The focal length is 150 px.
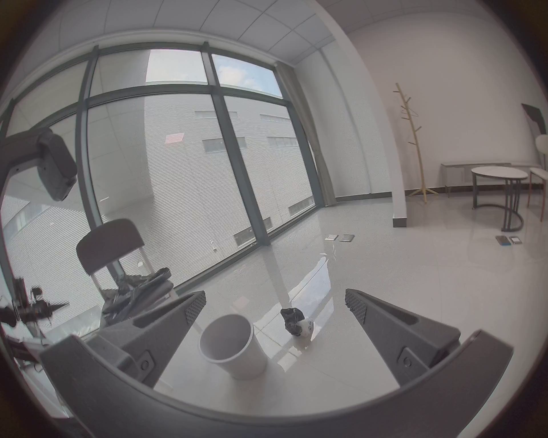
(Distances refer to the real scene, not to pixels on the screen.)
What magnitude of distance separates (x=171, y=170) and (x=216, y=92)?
1.095m

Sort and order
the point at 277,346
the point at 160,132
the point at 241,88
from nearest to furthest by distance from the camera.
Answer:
the point at 277,346
the point at 160,132
the point at 241,88

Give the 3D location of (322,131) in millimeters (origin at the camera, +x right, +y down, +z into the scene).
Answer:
(867, -1586, 2366)

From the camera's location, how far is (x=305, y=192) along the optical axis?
254.5 cm

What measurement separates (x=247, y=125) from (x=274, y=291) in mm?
1969

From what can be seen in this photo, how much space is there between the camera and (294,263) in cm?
122.4

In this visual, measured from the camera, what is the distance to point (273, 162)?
6.782 feet

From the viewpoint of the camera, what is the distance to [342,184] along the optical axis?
2.533m

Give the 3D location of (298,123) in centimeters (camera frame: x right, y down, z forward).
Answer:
(43.6, -170.5, 233.0)

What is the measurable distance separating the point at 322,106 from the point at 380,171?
1514mm

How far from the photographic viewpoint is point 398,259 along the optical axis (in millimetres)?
800

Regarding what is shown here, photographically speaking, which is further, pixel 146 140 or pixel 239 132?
pixel 239 132

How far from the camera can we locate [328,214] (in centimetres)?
219.8

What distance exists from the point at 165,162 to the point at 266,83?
2212 millimetres

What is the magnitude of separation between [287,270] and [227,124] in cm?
163.7

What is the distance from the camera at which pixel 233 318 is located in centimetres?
53.8

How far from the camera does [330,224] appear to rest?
177.0 cm

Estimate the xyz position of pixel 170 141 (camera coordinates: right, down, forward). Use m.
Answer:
(-1.035, -0.783, 1.186)

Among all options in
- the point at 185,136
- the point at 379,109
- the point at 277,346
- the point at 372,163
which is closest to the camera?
the point at 277,346

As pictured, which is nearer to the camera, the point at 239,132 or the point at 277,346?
the point at 277,346

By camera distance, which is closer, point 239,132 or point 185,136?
point 185,136

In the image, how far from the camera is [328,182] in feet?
8.185

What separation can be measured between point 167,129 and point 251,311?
179.2 centimetres
